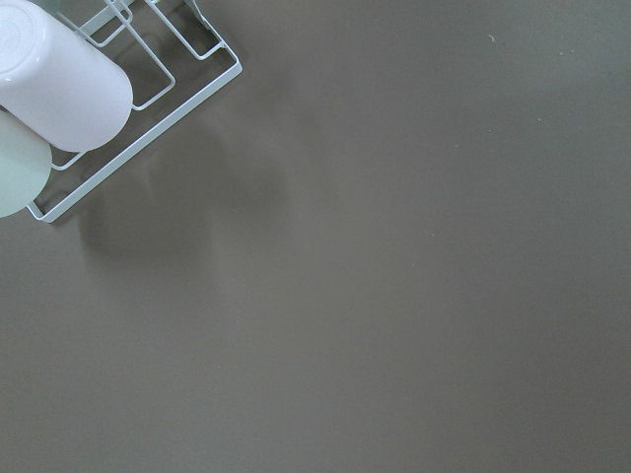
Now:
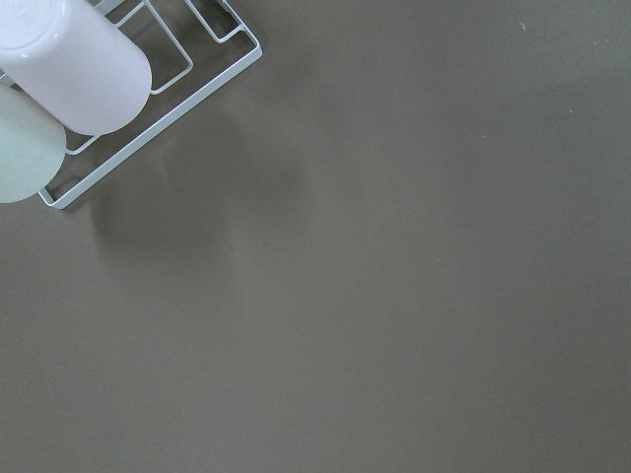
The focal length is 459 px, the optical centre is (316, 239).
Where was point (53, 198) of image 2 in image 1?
[42, 212]
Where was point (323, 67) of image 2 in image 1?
[301, 81]
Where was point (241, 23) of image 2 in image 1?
[221, 40]
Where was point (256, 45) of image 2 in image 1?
[236, 61]
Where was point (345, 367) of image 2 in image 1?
[326, 370]
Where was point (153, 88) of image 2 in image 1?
[136, 104]
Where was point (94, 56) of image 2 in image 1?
[75, 78]
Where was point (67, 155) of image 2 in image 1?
[54, 171]
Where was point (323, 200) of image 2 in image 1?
[303, 209]
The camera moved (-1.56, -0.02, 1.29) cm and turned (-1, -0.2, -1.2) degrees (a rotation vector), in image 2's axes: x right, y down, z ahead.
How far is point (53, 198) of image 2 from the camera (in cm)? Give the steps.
Same point in image 1: (42, 212)
Lens distortion: small
With the camera's turn undone = (42, 212) rotated by (1, 0.2, 1.2) degrees = (45, 198)
Disparity in x = 45 - 53 = -8 px, too small to triangulate
Depth by eye ~ 40.0 cm
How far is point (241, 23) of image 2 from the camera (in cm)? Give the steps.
Same point in image 1: (221, 40)
Lens distortion: small
With the camera's turn undone = (221, 40) rotated by (1, 0.2, 1.2) degrees = (226, 29)
Disparity in x = 226 - 241 = -15 px
Pixels from centre = 226 - 316 = -90 px
Depth = (focal length * move right - pixels from centre * move ahead) / disparity = (459 * (-1.56) - (-90) * 1.29) / (-15) = (-716.04 - (-116.1)) / (-15) = -599.94 / (-15) = 40.0 cm
